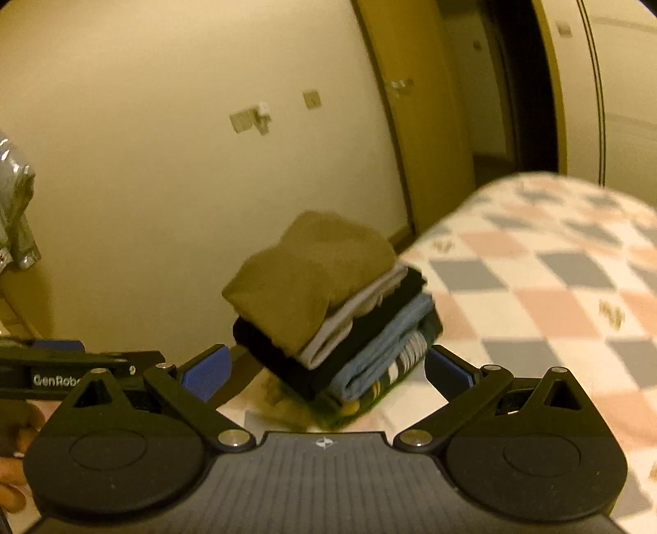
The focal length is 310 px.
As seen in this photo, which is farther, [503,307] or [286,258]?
[503,307]

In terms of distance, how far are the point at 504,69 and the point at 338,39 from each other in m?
2.057

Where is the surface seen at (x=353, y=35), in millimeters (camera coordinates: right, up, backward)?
(146, 1365, -1302)

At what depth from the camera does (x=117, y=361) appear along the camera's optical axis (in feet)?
0.448

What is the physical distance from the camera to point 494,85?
2.256m

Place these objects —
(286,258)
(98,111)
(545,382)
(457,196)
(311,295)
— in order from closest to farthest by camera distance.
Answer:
(545,382), (311,295), (286,258), (98,111), (457,196)

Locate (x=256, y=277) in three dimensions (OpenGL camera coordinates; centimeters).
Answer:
(-10.5, 0.5, -44.9)

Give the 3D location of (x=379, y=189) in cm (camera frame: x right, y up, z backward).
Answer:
(31.2, 54.7, -177.0)

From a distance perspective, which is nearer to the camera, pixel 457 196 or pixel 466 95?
pixel 457 196

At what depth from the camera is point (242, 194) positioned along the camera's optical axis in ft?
4.260

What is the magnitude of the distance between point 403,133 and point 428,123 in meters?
0.253

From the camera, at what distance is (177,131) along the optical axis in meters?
1.031

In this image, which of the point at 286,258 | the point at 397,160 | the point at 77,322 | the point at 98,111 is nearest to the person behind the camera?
the point at 286,258

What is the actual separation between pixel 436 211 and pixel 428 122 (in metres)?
0.626

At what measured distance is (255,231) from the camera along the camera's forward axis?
1.395 metres

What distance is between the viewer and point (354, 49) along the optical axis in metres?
1.338

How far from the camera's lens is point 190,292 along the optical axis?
4.243 feet

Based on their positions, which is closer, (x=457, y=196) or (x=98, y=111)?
(x=98, y=111)

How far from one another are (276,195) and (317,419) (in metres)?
1.129

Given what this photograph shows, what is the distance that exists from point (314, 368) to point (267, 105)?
1248 mm

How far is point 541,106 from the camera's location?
2.200 meters

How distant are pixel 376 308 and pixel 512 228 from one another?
1.875 feet

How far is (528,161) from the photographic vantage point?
2.534 m
